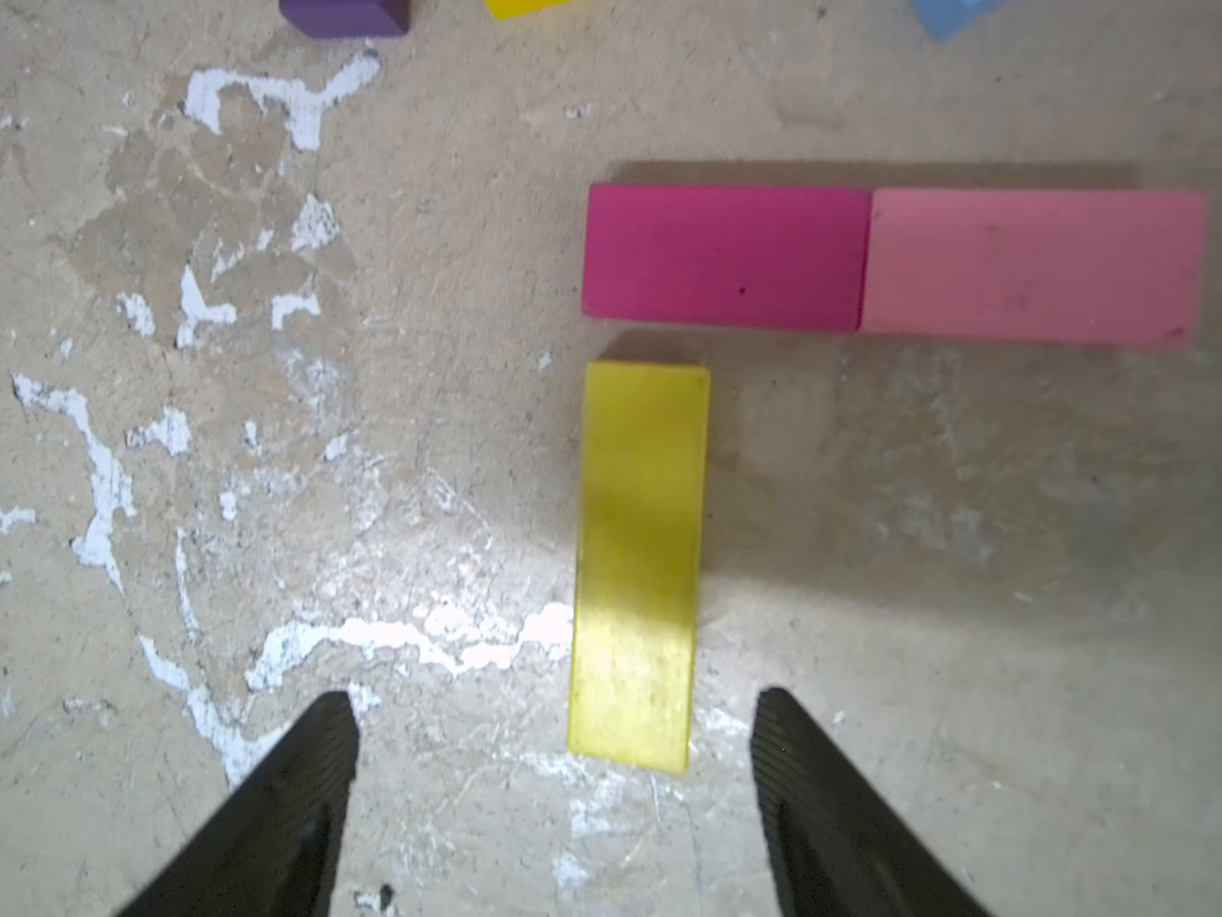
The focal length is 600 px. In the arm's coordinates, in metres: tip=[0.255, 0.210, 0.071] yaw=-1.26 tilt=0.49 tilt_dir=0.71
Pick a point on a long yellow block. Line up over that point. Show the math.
Long yellow block: pixel (639, 565)
Going straight down, the gripper lands at: (590, 609)
Error right in the picture ≈ 0.011 m
Error up in the picture ≈ 0.011 m
Picture right, in the arm's axes = (cos(yaw), sin(yaw)) = (cos(-1.26), sin(-1.26)) = (0.306, -0.952)
Picture up, in the arm's axes = (-sin(yaw), cos(yaw)) = (0.952, 0.306)
Move = error right · picture right + error up · picture up = 0.011 · (0.306, -0.952) + 0.011 · (0.952, 0.306) = (0.014, -0.007) m
New position = tip + move = (0.255, 0.210) + (0.014, -0.007) = (0.269, 0.203) m
Length of the move = √(0.014² + (-0.007)²) = 0.016 m
Lined up to begin with (within 0.02 m)? 0.016 < 0.02, so yes
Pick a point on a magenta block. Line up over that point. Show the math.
Magenta block: pixel (726, 255)
Going straight down, the gripper lands at: (590, 609)
Error right in the picture ≈ 0.030 m
Error up in the picture ≈ 0.077 m
Picture right, in the arm's axes = (cos(yaw), sin(yaw)) = (cos(-1.26), sin(-1.26)) = (0.306, -0.952)
Picture up, in the arm's axes = (-sin(yaw), cos(yaw)) = (0.952, 0.306)
Move = error right · picture right + error up · picture up = 0.030 · (0.306, -0.952) + 0.077 · (0.952, 0.306) = (0.082, -0.005) m
New position = tip + move = (0.255, 0.210) + (0.082, -0.005) = (0.337, 0.205) m
Length of the move = √(0.082² + (-0.005)²) = 0.082 m
Lined up to begin with (within 0.02 m)? 0.082 ≥ 0.02, so no
